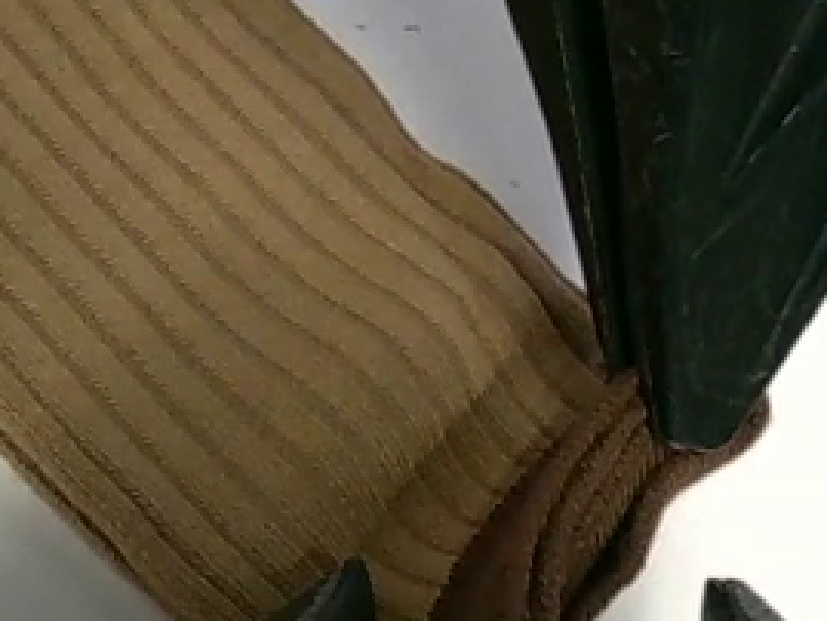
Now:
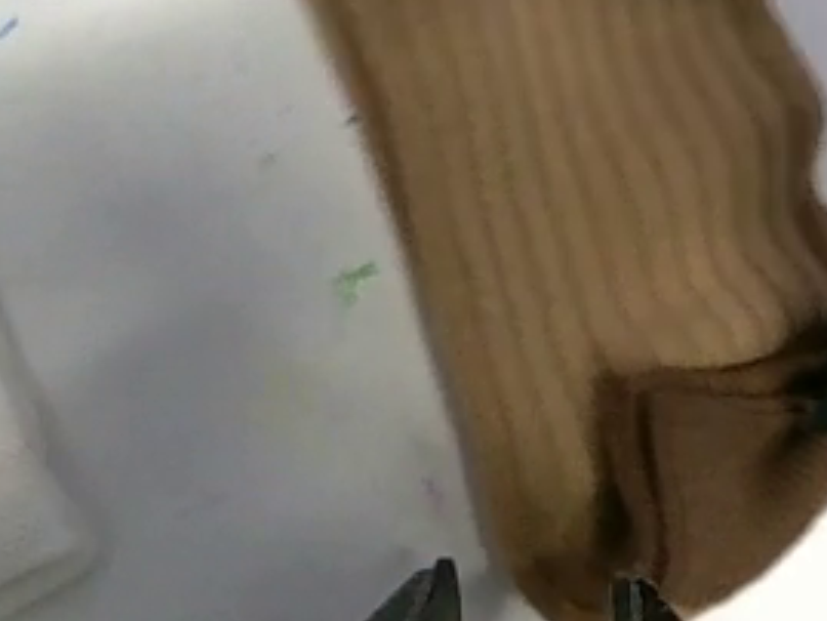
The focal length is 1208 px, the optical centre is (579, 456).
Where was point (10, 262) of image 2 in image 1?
out of view
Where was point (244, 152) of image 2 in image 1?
out of view
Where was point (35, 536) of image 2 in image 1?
out of view
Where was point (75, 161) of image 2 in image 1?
out of view
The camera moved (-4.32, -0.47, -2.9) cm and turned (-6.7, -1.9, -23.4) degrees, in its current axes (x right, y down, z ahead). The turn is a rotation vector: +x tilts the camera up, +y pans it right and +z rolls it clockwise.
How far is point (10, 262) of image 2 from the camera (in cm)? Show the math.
In image 1: out of view, so can't triangulate
Depth ≈ 12.8 cm
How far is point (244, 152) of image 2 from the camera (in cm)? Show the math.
In image 1: out of view, so can't triangulate
Depth ≈ 14.4 cm
